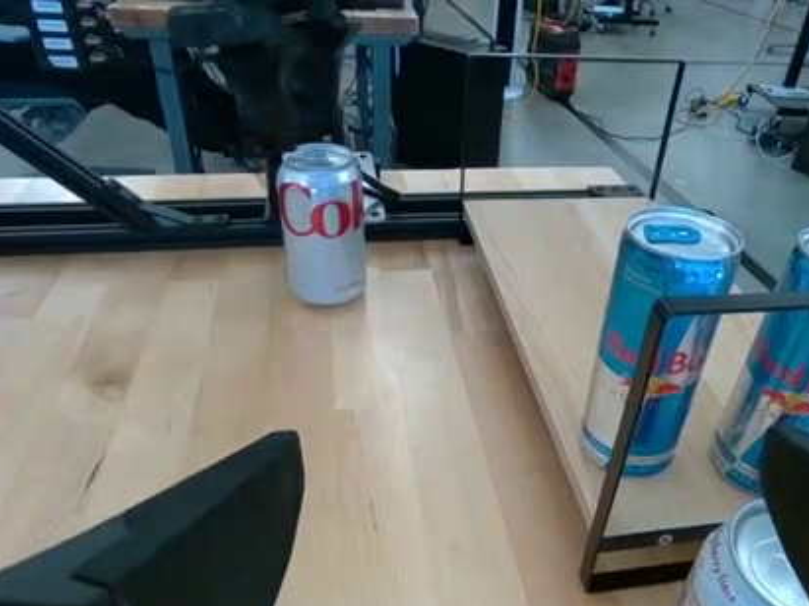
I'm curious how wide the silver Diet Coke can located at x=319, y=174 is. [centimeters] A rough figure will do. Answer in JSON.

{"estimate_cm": 6}

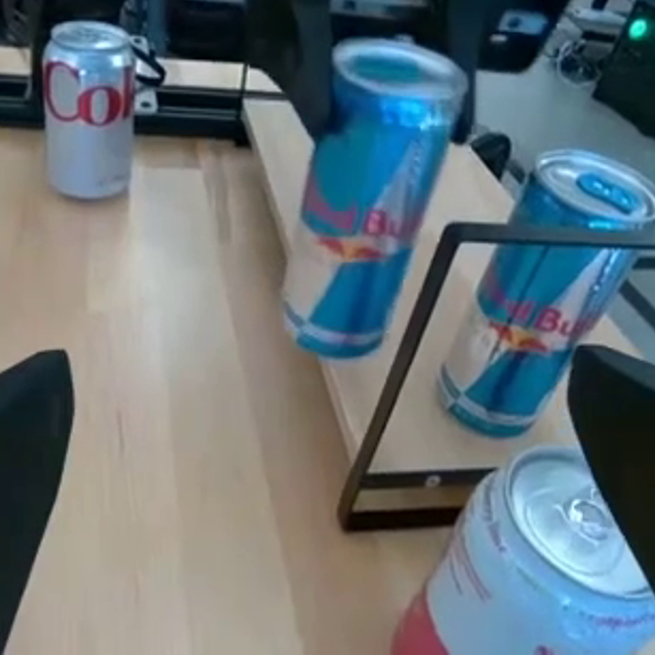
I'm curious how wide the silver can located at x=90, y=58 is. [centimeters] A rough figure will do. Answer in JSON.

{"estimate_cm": 6}

